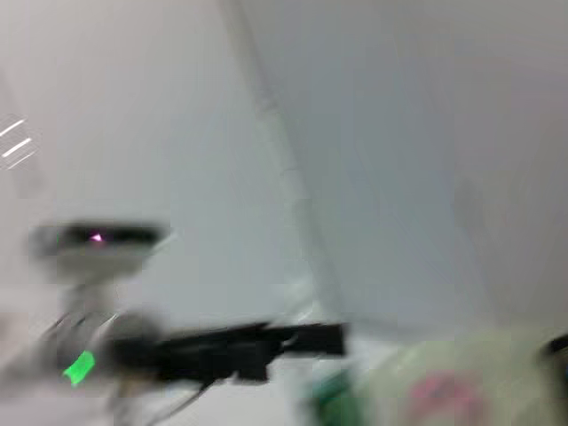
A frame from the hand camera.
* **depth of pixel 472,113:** 0.531m
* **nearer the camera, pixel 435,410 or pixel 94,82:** pixel 435,410
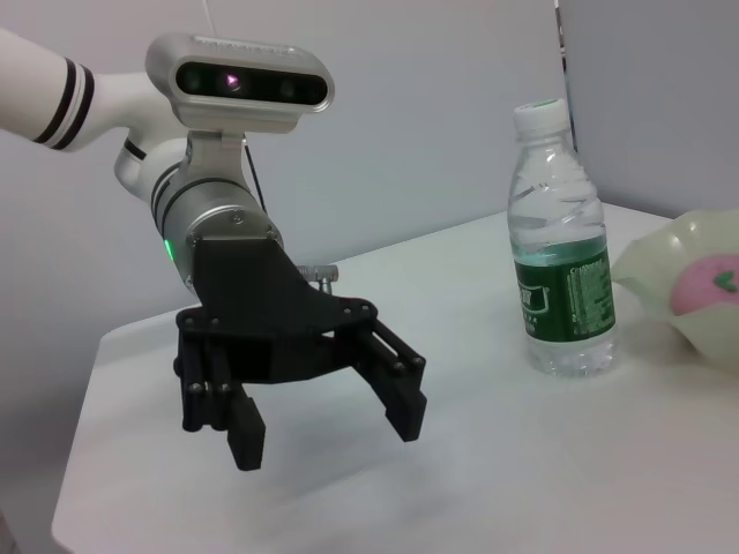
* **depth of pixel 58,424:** 0.815m
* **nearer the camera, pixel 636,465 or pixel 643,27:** pixel 636,465
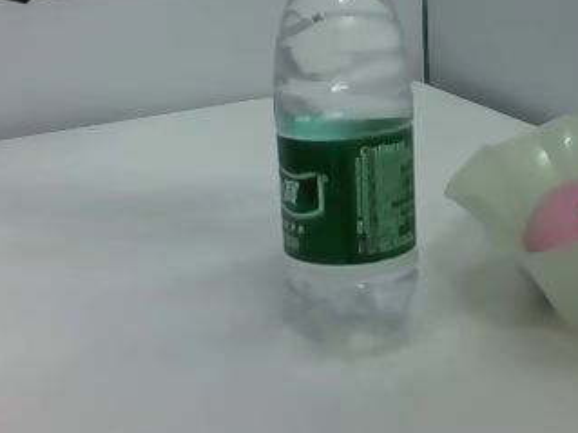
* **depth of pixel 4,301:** 0.552m
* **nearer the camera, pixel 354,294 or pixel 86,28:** pixel 354,294
